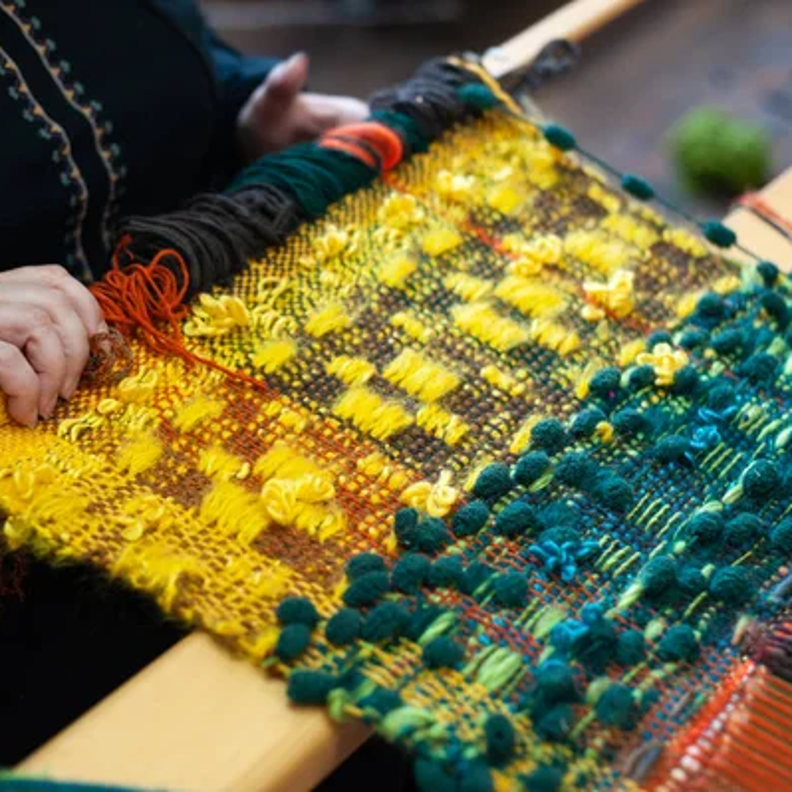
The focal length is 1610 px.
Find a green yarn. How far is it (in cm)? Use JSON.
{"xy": [719, 151], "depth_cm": 128.8}
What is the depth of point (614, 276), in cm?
63.4
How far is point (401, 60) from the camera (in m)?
1.47
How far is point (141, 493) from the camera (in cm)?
53.9
